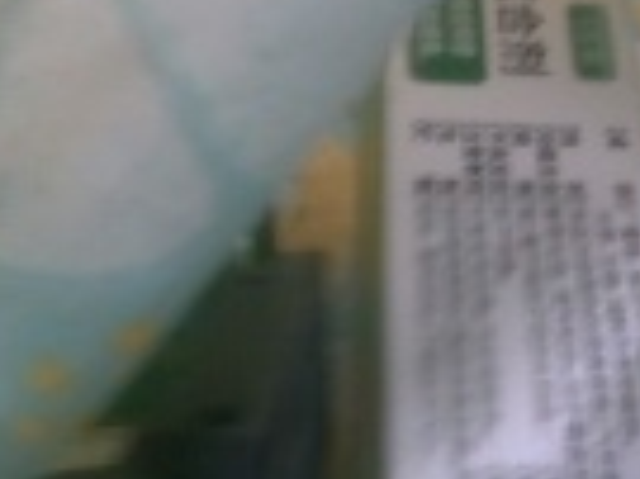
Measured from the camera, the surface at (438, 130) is 3.5 inches away.
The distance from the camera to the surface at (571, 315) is 3.1 inches.
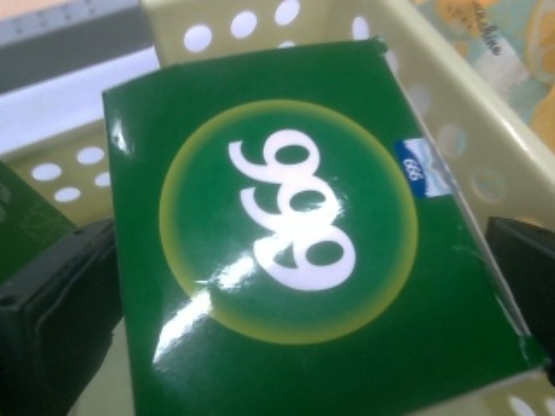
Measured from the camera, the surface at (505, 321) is 2.9 inches away.
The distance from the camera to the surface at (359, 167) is 3.3 inches.
